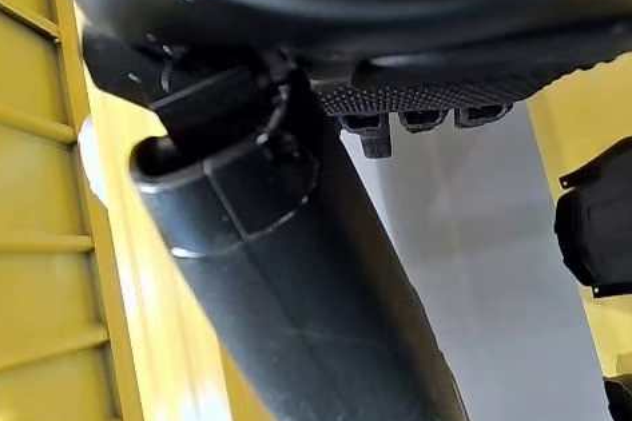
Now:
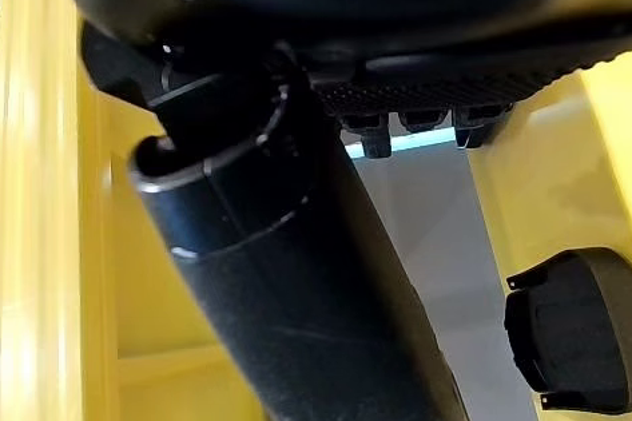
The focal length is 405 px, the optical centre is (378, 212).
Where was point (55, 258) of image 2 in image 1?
hidden
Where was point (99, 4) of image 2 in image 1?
on the gripper
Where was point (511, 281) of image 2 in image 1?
[563, 180]
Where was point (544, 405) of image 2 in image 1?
[595, 295]
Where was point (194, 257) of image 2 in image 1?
on the gripper
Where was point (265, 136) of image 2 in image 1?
on the gripper
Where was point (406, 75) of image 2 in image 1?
on the gripper
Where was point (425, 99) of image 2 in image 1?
on the gripper
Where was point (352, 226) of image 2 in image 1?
on the gripper
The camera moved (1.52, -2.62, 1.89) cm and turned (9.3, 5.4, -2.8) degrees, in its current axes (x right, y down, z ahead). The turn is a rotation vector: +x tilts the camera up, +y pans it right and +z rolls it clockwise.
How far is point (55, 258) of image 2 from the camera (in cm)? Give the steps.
Same point in image 1: hidden, so can't triangulate
Estimated depth: about 20.8 cm
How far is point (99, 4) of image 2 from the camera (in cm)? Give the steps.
Same point in image 1: it moves with the camera, so can't triangulate
Estimated depth: about 5.0 cm
